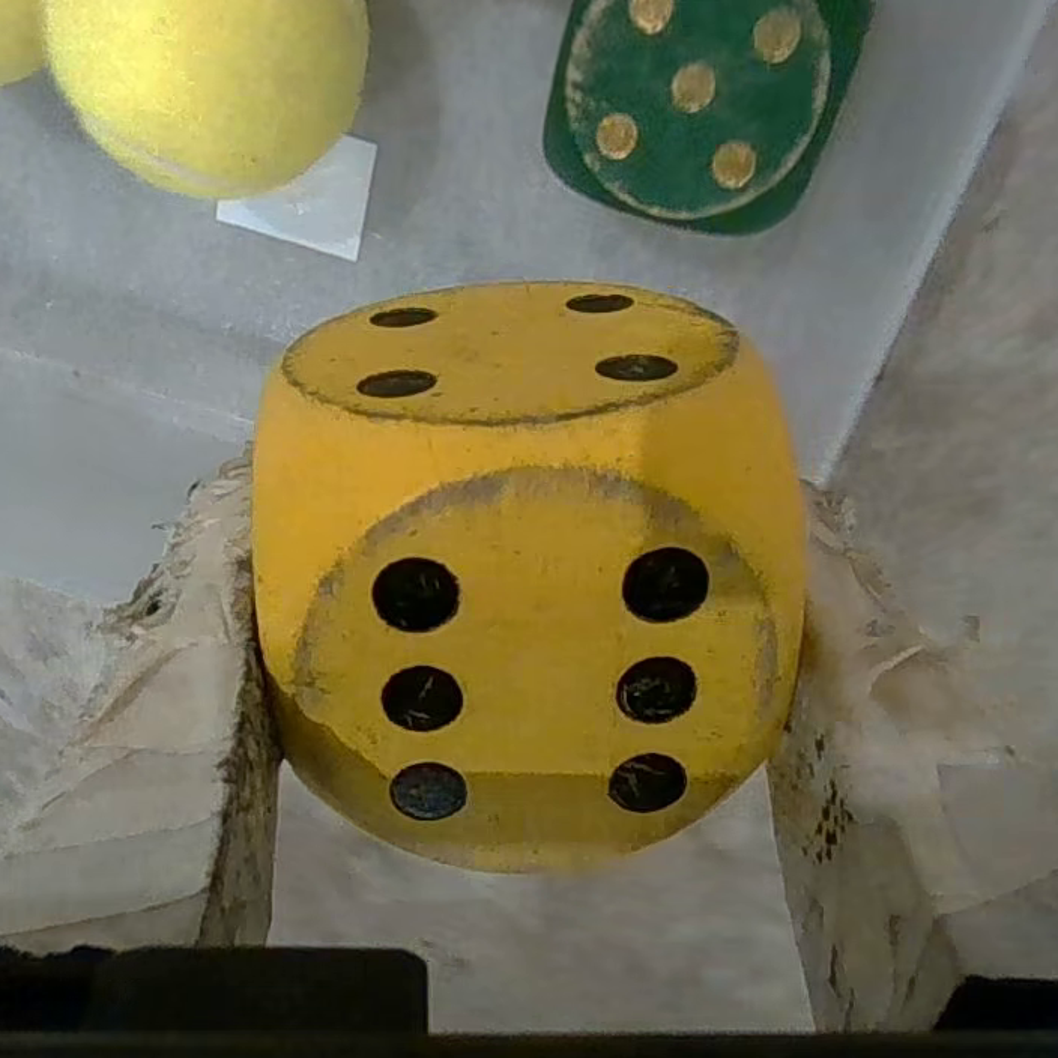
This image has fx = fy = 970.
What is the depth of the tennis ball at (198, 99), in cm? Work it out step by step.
Actual span ≈ 6.2 cm
Endpoints: (68, 99), (358, 99)
Apparent span = 358 - 68 = 290 px
Depth = focal length * actual span / apparent span = 970 * 6.2 / 290 = 20.7 cm
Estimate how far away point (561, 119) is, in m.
0.189
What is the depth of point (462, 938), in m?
0.391
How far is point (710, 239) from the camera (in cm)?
23.8
